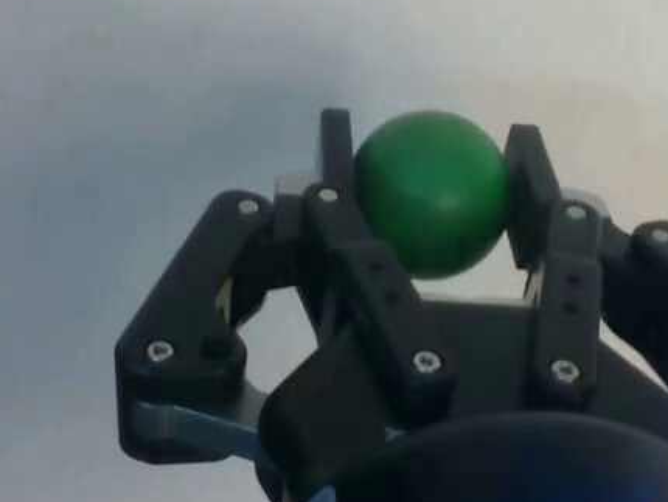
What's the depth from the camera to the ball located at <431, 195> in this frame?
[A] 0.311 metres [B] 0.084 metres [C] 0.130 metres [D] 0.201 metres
D
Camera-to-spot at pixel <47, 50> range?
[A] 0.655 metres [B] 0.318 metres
B
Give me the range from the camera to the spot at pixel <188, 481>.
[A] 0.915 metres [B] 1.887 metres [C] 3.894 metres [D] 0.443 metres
D
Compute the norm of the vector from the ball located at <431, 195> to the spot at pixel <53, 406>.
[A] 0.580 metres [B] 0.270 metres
B
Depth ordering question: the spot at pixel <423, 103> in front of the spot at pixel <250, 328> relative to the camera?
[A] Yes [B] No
A
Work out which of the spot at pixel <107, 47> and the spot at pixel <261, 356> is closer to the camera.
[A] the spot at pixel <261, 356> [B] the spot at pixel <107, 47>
B
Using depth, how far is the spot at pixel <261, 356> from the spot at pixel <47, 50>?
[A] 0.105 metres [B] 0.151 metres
B
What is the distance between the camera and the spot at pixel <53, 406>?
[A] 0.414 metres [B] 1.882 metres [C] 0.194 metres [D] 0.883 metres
A
